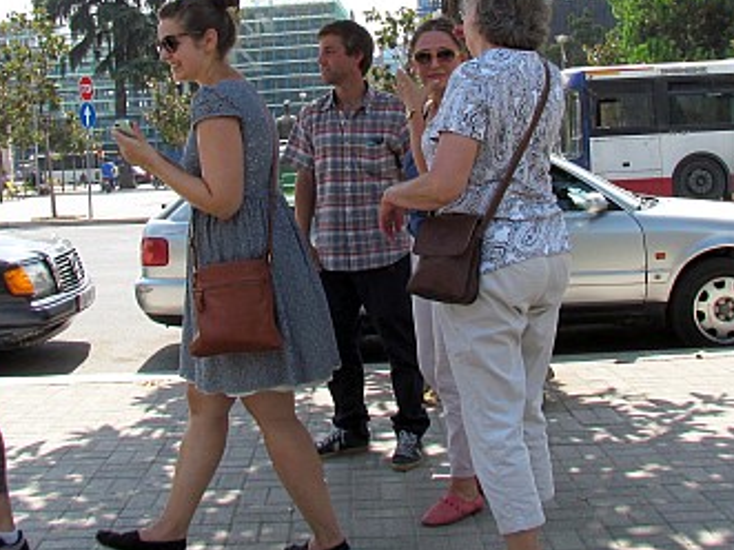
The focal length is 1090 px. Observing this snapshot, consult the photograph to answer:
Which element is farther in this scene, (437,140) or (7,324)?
(7,324)

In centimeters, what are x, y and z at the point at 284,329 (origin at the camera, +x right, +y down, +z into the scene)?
(-26, 17, 342)

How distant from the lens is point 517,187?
3154 mm

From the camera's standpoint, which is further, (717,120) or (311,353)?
(717,120)

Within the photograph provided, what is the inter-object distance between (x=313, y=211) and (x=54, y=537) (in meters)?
1.84

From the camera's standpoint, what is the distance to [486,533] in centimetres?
402

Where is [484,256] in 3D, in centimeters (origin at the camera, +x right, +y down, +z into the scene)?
(32, -5, 308)

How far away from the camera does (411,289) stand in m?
3.17

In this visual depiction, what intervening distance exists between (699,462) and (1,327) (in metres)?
4.80

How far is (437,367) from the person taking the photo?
4.13 meters

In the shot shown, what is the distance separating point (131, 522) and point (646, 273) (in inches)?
181

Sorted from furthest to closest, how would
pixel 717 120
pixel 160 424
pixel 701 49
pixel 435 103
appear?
pixel 701 49, pixel 717 120, pixel 160 424, pixel 435 103

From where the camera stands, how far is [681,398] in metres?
6.02

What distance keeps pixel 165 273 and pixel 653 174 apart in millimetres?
15768

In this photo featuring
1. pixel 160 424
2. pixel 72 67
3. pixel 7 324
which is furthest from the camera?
pixel 72 67

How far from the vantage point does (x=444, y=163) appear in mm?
2982

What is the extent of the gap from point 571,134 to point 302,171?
1753cm

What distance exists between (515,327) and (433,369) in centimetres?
123

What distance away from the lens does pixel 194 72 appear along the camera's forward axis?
3407mm

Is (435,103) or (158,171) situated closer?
(158,171)

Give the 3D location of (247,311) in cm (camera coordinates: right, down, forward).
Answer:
(-36, 11, 328)

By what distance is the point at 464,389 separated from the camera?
3.14m

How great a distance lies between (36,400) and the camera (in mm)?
6451
